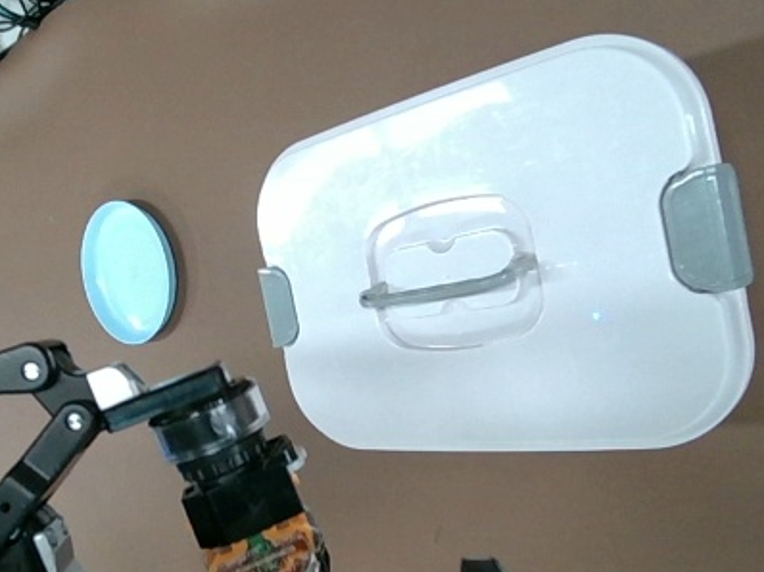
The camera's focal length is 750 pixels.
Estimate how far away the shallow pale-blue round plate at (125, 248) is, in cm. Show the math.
Physical size ≈ 18.2 cm
Edges: (128, 204), (128, 342)
Size in pixels = 342 - 204 = 138 px
Depth = focal length × physical size / size in pixels = 750 × 18.2 / 138 = 98.9 cm
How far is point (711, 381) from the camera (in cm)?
39.4
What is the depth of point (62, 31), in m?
0.988
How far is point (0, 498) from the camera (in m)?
0.214
